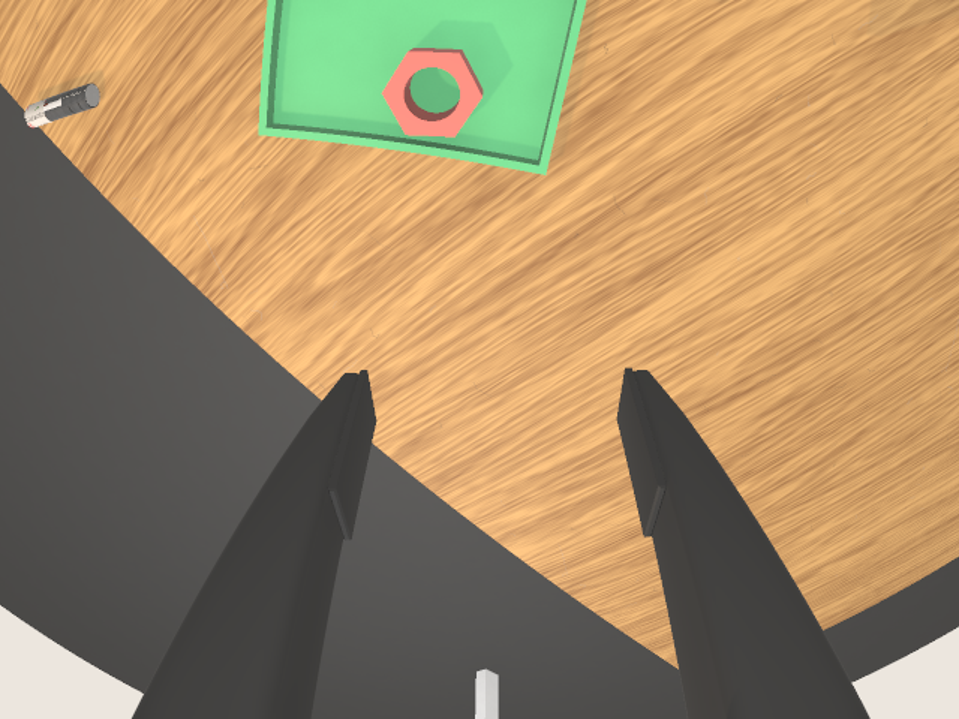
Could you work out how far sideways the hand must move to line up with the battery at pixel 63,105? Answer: 9.1 inches left
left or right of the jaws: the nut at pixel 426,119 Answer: left
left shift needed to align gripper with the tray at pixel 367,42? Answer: yes
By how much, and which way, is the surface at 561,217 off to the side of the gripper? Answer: 1.4 inches right
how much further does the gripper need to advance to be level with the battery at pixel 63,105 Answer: approximately 6.1 inches
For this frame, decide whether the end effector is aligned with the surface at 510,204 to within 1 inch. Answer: yes
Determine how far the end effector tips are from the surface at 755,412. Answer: approximately 11.3 inches
